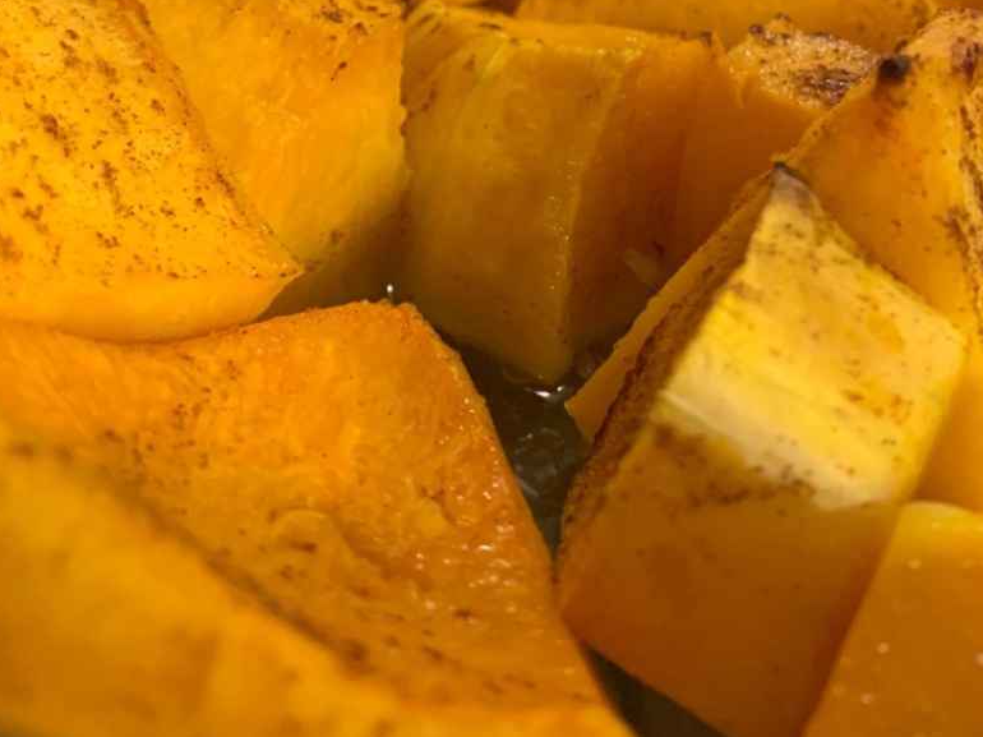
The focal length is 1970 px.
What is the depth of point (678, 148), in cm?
19.3
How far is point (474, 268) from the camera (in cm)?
18.9
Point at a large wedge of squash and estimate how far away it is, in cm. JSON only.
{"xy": [268, 69], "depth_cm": 18.1}
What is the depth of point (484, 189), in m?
0.188
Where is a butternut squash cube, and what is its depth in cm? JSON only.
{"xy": [757, 475], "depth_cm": 14.2}
